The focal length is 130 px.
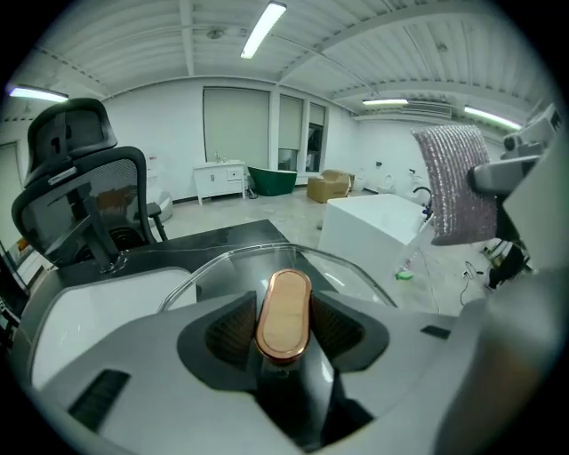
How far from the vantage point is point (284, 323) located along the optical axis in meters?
0.075

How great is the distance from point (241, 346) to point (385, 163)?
17.034 feet

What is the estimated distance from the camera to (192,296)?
14.9 centimetres

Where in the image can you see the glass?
(351, 278)

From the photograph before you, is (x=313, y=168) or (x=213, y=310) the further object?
(x=313, y=168)

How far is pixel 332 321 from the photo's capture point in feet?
0.247

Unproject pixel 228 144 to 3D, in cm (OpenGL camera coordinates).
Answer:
(-124.4, 187.9, -265.3)

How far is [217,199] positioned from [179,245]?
9.506 feet

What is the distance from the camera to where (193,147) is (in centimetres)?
225.2

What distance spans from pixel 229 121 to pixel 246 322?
11.696ft

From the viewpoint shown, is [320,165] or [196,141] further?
[320,165]

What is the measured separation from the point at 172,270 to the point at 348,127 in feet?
18.377

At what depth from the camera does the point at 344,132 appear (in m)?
3.786

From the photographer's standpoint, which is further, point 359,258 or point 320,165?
point 320,165

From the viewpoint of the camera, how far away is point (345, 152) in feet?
13.660

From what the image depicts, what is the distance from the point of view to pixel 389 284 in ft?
3.068

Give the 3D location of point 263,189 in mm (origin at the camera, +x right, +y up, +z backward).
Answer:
(-454, 843, -2973)

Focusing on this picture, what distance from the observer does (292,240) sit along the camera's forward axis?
1.582 metres
